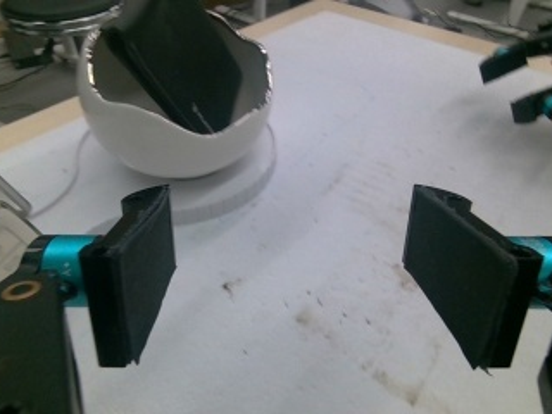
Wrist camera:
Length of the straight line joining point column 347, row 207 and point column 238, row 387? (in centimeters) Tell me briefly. The straight-line distance between point column 347, row 207 and point column 238, row 387 is 15.4 centimeters.
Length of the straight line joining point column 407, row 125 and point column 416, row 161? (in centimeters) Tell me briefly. The straight-line distance between point column 407, row 125 and point column 416, row 161 is 5.9 centimeters.
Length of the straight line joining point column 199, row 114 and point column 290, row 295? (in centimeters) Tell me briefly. The straight-line distance between point column 199, row 114 and point column 290, row 295 is 13.2 centimeters.
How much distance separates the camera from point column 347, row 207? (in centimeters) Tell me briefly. Point column 347, row 207 lies at roughly 29.1 centimeters from the camera.
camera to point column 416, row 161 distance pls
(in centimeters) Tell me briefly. The estimated depth of point column 416, row 161 from the camera is 34.1 centimeters.
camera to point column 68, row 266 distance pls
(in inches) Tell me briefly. Point column 68, row 266 has a depth from the camera of 3.0 inches.
